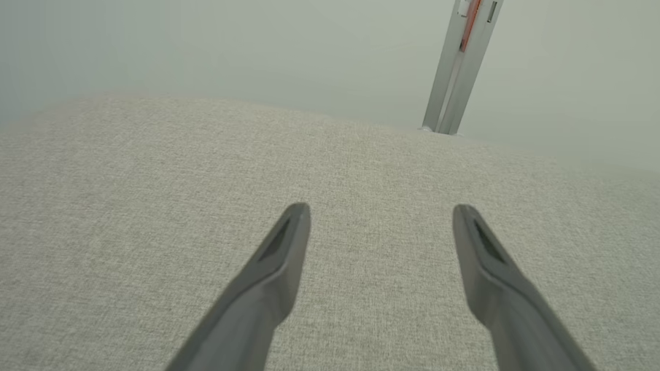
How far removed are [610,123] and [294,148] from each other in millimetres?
723

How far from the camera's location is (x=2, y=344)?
179mm

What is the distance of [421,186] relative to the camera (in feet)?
1.04

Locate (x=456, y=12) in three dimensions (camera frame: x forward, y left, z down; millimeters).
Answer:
(632, -230, -318)

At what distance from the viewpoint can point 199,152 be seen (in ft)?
1.08

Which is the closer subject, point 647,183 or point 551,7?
point 647,183

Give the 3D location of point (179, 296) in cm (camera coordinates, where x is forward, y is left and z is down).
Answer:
(20.7, 8.4, 6.3)

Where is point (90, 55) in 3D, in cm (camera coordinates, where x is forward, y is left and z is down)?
(75.1, 47.3, -25.8)

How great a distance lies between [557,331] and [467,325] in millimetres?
159

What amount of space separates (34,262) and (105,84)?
2.232ft

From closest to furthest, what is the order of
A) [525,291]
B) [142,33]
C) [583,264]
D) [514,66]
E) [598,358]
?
[525,291] → [598,358] → [583,264] → [514,66] → [142,33]

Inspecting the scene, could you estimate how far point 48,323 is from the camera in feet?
0.62

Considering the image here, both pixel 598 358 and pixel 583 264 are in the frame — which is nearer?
pixel 598 358

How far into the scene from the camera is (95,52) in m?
0.75

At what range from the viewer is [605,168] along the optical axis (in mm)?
407

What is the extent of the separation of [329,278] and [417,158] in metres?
0.19

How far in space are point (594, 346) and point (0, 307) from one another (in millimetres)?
337

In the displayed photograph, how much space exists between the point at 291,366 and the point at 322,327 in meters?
0.03

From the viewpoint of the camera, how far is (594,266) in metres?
0.25

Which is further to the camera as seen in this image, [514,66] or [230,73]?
[230,73]

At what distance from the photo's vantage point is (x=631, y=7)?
574mm

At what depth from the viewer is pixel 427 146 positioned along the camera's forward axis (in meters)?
0.40

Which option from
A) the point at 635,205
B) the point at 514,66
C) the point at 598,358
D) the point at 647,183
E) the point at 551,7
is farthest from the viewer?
the point at 514,66
